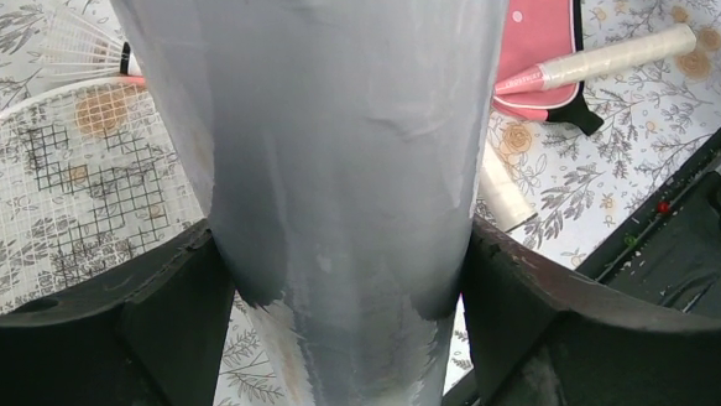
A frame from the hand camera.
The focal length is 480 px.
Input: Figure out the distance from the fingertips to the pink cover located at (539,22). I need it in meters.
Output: 0.38 meters
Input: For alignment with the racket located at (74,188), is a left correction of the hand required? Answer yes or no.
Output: Yes
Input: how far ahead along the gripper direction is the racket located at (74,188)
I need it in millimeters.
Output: 134 millimeters
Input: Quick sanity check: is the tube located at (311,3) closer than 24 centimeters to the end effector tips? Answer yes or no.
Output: Yes
